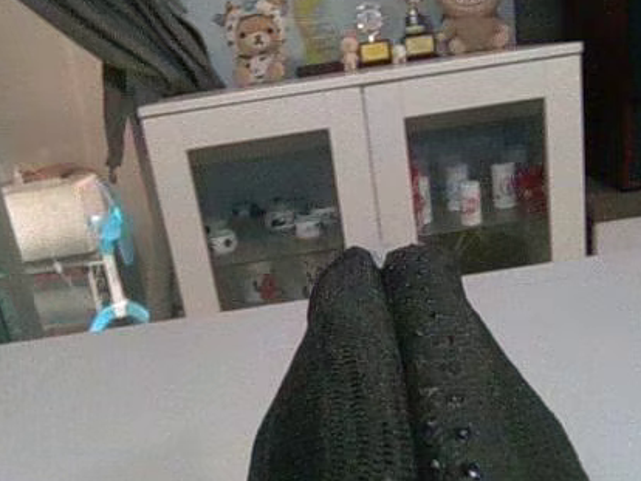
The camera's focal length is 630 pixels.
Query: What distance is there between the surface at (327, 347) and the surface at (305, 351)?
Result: 0.2 in
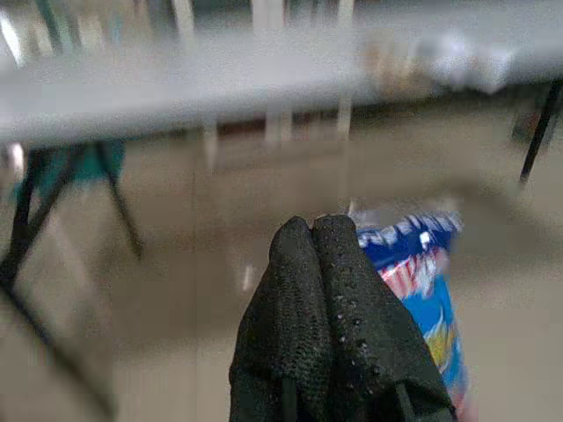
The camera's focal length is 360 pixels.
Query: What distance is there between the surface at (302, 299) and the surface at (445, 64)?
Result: 18.7 in
